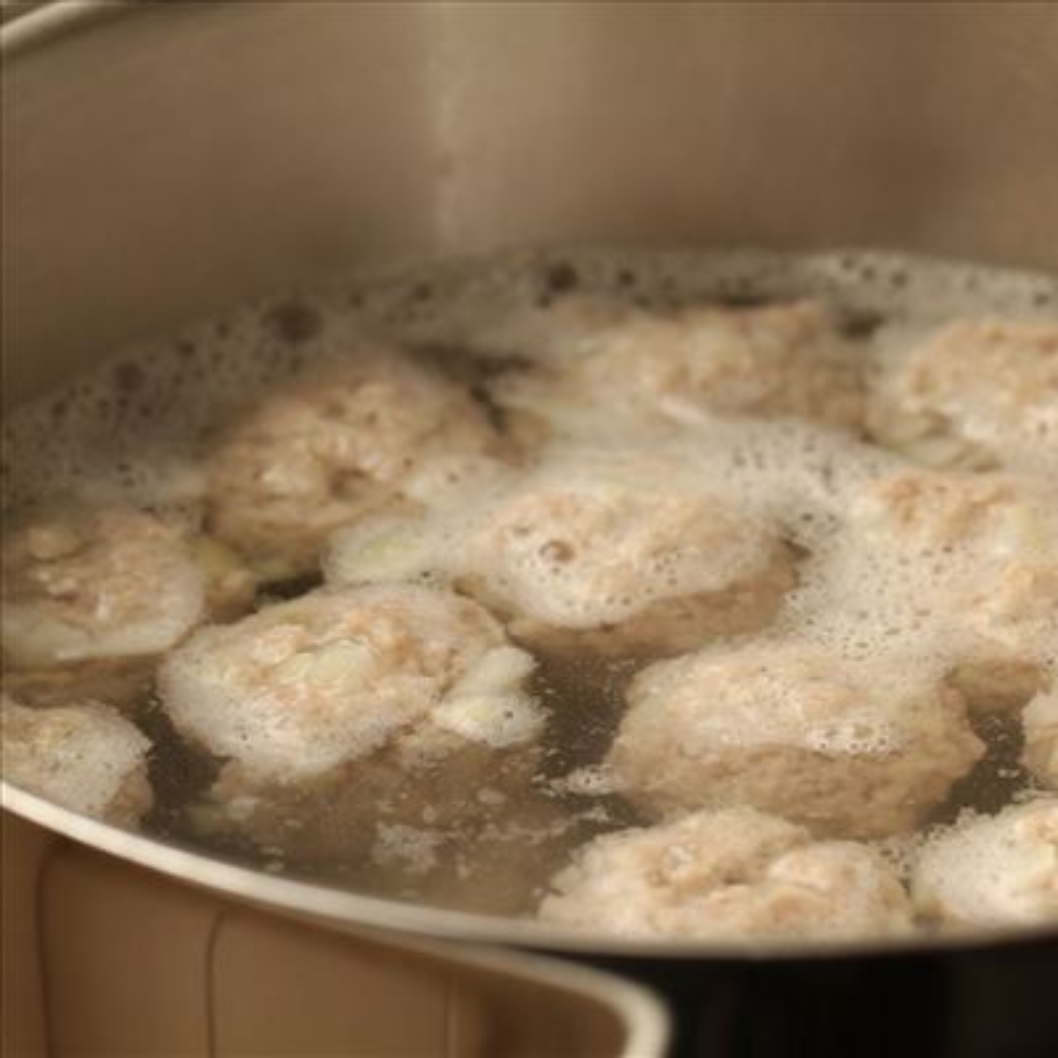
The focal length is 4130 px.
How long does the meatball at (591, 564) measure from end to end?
about 5.0 cm
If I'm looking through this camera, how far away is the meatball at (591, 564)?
about 45.1 cm
